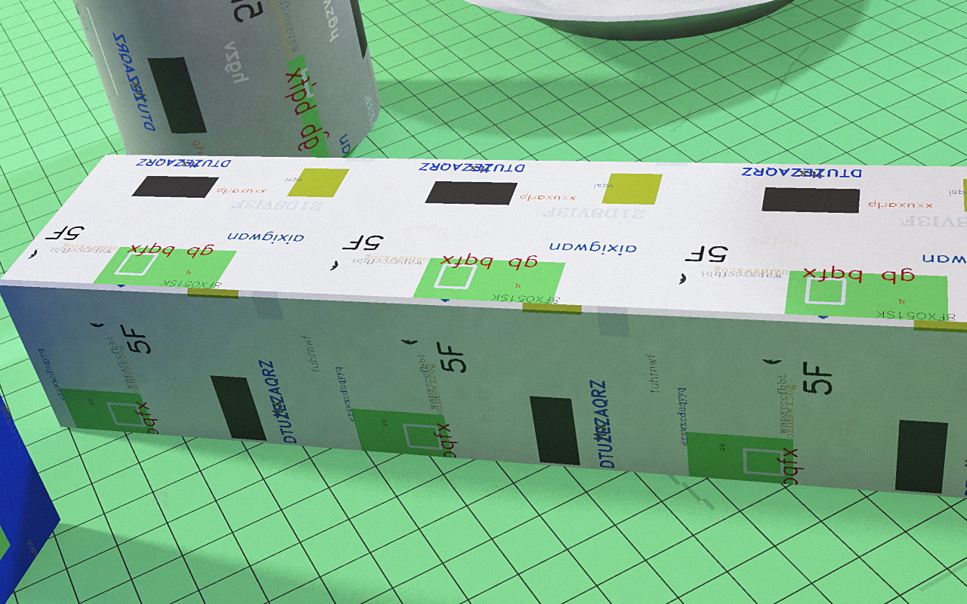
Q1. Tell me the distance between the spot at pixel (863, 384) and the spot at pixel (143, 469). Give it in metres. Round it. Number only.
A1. 0.14

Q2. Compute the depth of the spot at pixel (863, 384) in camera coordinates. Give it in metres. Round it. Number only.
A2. 0.22

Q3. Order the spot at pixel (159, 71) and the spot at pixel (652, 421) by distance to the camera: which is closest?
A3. spot at pixel (652, 421)

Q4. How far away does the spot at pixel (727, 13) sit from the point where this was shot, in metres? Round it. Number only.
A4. 0.35

